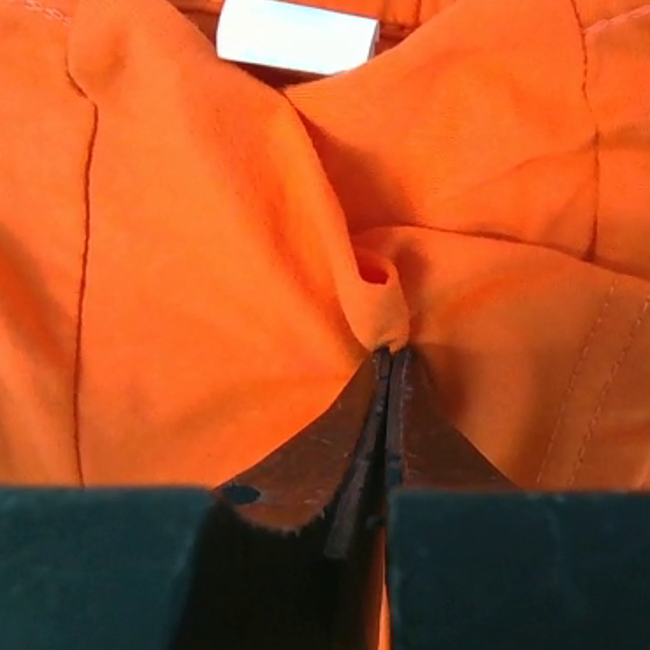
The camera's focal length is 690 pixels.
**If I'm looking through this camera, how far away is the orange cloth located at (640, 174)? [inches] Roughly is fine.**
The orange cloth located at (640, 174) sits about 5 inches away.

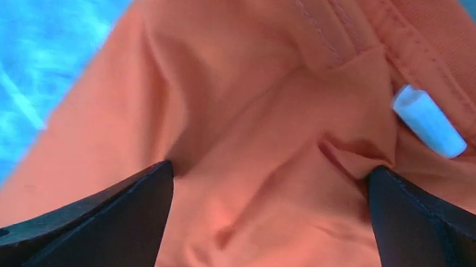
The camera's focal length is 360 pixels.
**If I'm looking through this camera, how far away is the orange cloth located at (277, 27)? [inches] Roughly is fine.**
The orange cloth located at (277, 27) sits about 5 inches away.

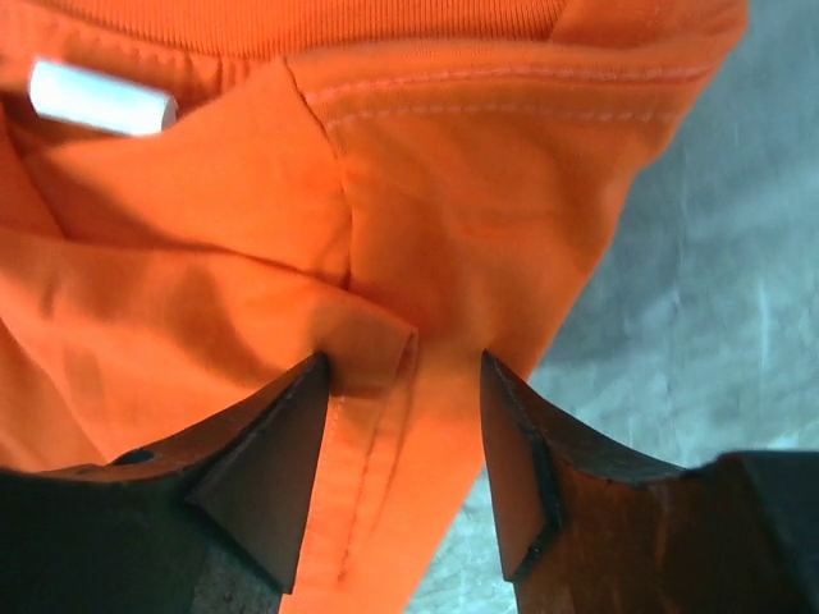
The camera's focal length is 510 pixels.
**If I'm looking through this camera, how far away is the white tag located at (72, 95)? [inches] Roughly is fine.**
The white tag located at (72, 95) sits about 4 inches away.

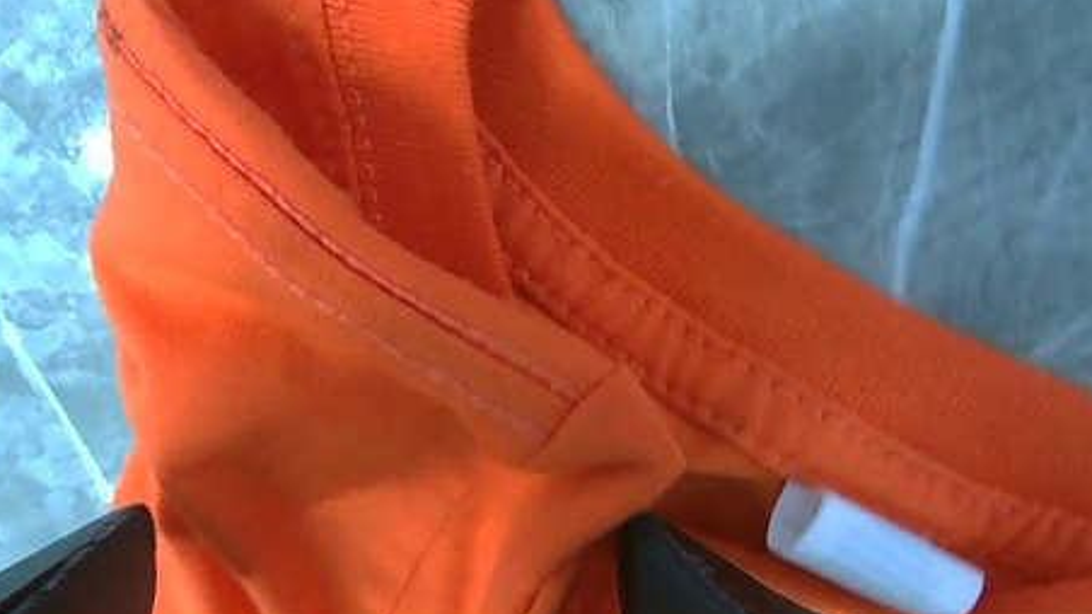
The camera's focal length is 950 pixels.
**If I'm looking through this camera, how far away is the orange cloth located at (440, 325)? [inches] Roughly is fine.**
The orange cloth located at (440, 325) sits about 5 inches away.

